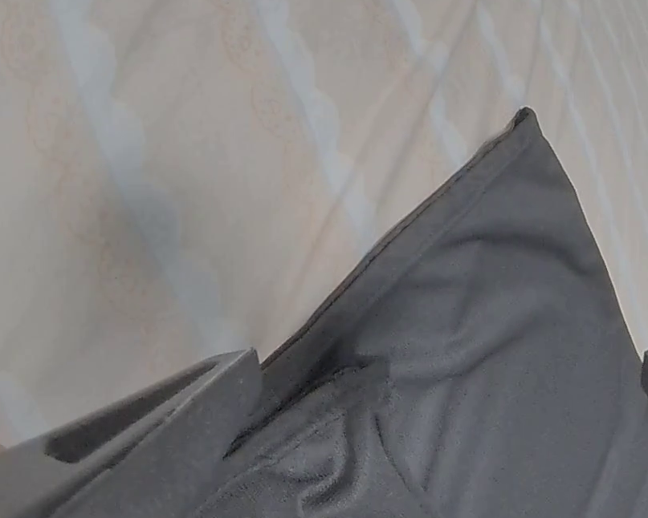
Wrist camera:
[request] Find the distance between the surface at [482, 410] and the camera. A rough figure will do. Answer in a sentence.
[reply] The surface at [482, 410] appears at a camera distance of 9 inches.
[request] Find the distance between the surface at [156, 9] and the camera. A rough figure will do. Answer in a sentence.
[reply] The surface at [156, 9] appears at a camera distance of 5 inches.
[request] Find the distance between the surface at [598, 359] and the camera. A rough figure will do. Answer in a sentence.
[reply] The surface at [598, 359] appears at a camera distance of 11 inches.
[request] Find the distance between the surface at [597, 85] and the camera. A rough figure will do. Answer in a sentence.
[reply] The surface at [597, 85] appears at a camera distance of 12 inches.
